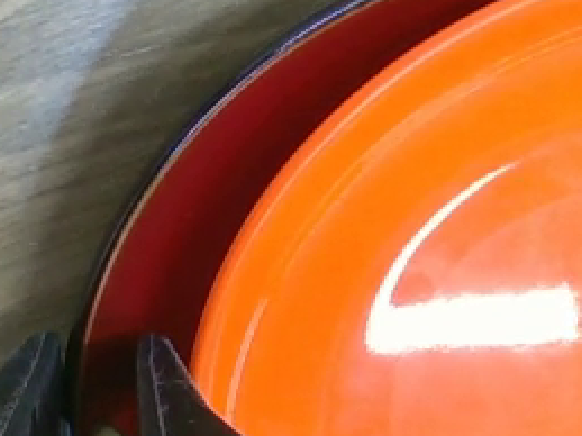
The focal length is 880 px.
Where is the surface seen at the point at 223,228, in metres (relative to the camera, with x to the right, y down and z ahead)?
(-0.011, 0.002, 0.143)

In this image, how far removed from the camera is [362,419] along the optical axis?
0.528 ft

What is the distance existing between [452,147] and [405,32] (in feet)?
0.07

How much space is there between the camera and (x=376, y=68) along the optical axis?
0.472 ft

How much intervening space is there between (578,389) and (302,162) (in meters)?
0.07

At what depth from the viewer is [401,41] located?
14.4 centimetres

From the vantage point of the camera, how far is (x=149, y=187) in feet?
0.45

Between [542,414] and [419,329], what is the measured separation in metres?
0.03

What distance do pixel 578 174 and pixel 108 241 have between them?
8.2 centimetres

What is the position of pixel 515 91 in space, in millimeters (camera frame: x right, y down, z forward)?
(35, -20, 150)

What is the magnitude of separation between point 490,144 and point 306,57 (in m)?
0.04

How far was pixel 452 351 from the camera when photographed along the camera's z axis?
0.16 metres

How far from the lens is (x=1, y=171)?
0.14 meters

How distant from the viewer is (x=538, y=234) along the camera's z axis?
163 mm

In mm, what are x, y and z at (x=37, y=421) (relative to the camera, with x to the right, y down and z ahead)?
(-32, 26, 107)

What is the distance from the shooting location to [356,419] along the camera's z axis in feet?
0.53

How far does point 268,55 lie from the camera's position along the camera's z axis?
0.14 metres

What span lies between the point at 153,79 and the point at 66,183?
0.93 inches
